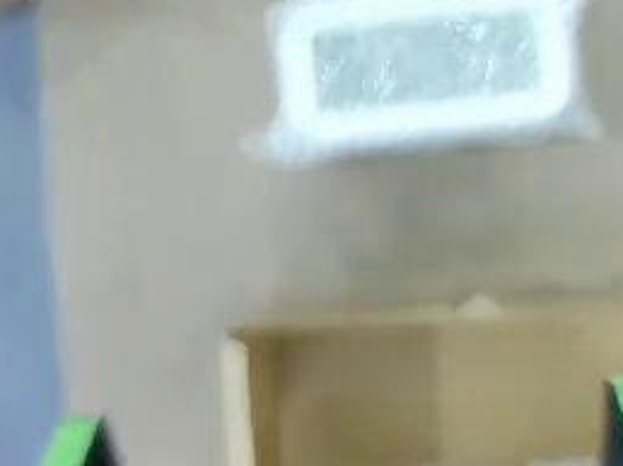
3D dist the point at (353, 112) to the point at (474, 61) - 6.2 centimeters
depth to the point at (517, 162) - 45.6 centimeters
distance from camera to the point at (307, 6) - 41.9 centimeters
distant one of the point at (257, 423), the point at (141, 100) - the point at (141, 100)
the point at (353, 112) distance from viewpoint - 41.6 centimeters
straight-line distance the point at (141, 100) to the point at (307, 6) - 13.3 centimeters
the point at (474, 61) depth value - 40.3 centimeters
